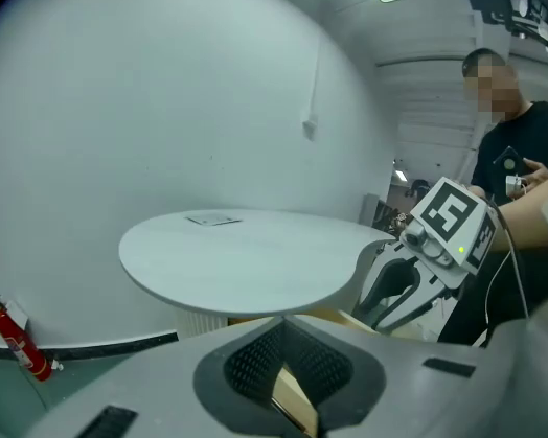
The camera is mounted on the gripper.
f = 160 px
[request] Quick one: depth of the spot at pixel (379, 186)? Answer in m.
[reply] 1.862 meters.
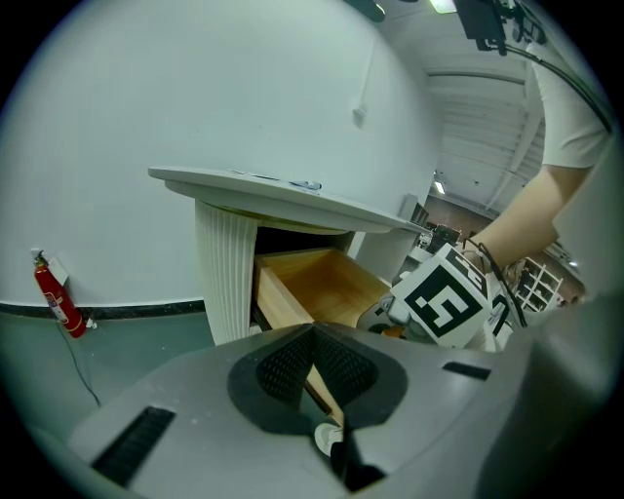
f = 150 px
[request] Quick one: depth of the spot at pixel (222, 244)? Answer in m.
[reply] 0.206 meters.
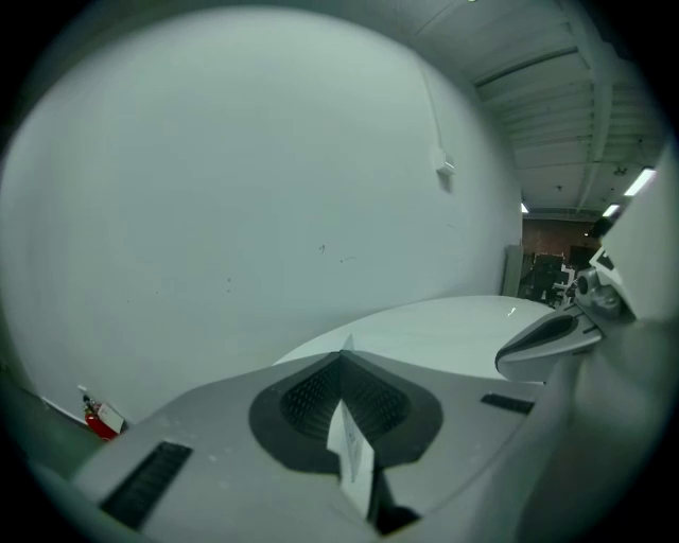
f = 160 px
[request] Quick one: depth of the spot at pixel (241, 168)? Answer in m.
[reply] 0.314 meters.
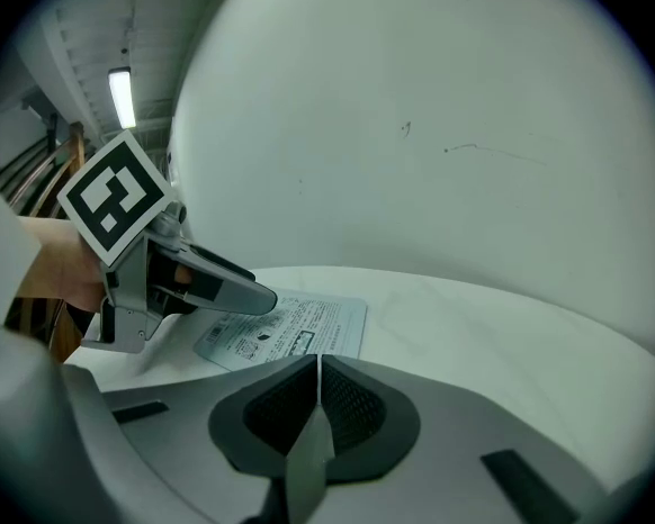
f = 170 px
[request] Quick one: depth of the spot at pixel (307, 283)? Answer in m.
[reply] 0.231 meters.
